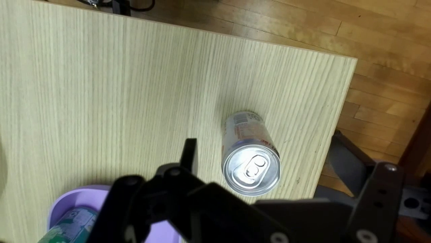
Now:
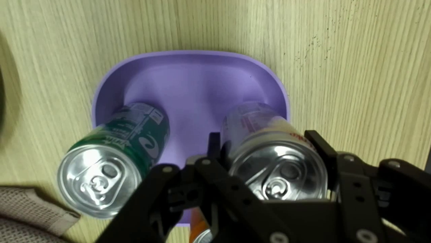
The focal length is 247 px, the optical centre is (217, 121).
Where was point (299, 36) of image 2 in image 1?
hidden
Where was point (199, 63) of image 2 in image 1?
hidden
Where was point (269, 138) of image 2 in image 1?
moved
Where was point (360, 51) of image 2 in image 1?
hidden
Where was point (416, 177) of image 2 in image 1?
on the gripper
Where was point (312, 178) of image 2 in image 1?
moved
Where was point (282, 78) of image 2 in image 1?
hidden
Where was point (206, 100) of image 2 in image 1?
hidden
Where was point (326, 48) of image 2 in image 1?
hidden
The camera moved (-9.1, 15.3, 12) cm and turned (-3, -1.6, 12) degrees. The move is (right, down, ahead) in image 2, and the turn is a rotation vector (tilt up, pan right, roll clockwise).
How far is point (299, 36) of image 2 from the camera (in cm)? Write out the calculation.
In image 1: hidden, so can't triangulate
Estimated depth: about 23.3 cm
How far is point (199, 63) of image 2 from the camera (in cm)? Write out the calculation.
In image 1: hidden, so can't triangulate
Estimated depth: about 23.7 cm
